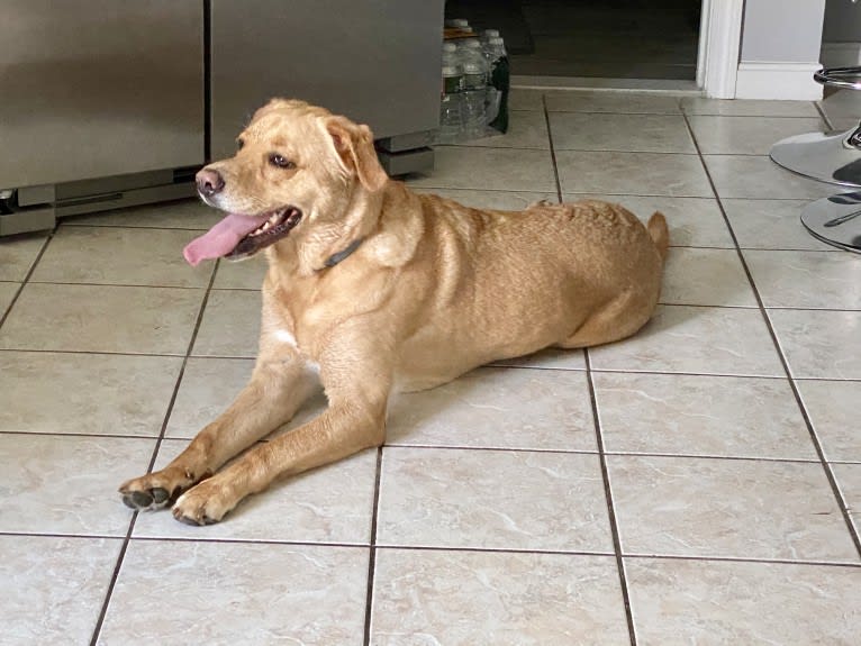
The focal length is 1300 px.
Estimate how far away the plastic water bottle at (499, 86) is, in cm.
432.8
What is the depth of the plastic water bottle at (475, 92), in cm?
429.3
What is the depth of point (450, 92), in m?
4.273
